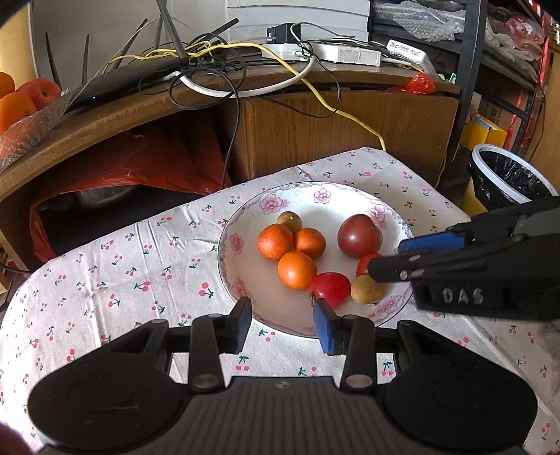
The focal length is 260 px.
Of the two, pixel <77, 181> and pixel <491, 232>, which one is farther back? pixel <77, 181>
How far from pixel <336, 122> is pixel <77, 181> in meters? approx. 0.395 meters
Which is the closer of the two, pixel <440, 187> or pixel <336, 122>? pixel <336, 122>
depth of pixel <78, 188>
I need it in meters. approx. 0.284 meters
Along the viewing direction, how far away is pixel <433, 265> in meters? approx. 0.119 meters
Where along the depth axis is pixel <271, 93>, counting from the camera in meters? approx. 0.296 meters
